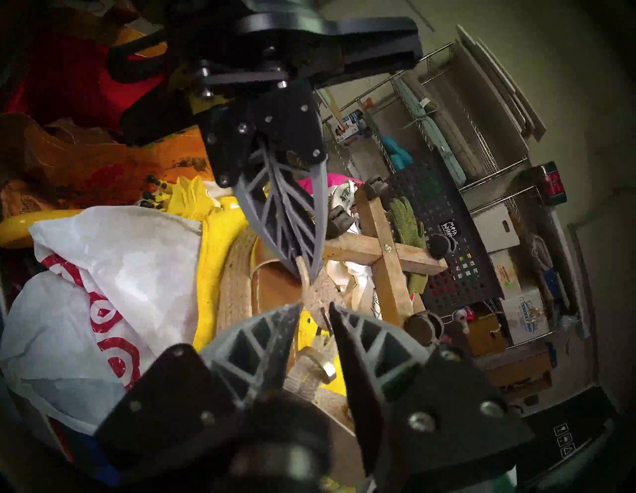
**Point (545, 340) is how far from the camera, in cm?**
177.9 cm

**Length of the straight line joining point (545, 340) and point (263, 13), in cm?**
290.4 cm

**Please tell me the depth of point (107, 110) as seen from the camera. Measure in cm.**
28.3 cm

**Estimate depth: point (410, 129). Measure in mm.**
2139 mm

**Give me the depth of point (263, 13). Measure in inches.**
2.8 in

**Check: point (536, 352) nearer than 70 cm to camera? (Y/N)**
N

